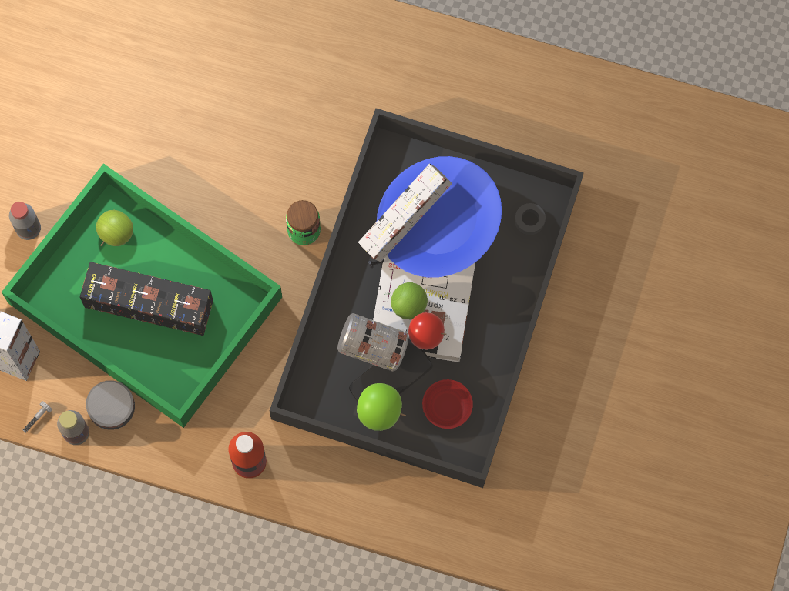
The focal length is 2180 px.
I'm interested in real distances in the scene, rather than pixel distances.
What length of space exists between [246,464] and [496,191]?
0.67 metres

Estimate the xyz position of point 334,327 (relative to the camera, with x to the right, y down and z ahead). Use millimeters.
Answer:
(-109, 58, 3962)

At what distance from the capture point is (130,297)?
153.40 inches

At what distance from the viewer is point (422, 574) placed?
4729mm

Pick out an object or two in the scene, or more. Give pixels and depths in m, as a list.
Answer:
- bottle (247, 455): 3.760 m
- bowl (447, 404): 3.922 m

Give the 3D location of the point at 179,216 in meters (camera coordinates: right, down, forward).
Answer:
(-0.388, -0.143, 3.939)

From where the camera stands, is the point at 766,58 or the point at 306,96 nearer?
the point at 306,96

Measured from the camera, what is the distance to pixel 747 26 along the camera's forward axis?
508.2 cm

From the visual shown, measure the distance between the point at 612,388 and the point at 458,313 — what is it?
309mm

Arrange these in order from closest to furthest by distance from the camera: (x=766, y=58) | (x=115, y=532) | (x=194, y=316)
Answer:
1. (x=194, y=316)
2. (x=115, y=532)
3. (x=766, y=58)

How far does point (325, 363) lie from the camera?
12.938 ft

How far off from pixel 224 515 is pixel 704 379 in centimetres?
127.9

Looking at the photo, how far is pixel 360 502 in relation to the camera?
152.71 inches

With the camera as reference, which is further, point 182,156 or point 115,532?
point 115,532

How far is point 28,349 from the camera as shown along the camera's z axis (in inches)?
151.72

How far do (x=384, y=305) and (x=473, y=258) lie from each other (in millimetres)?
185

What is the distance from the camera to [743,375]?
3951 mm

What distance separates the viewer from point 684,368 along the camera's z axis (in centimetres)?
395.3
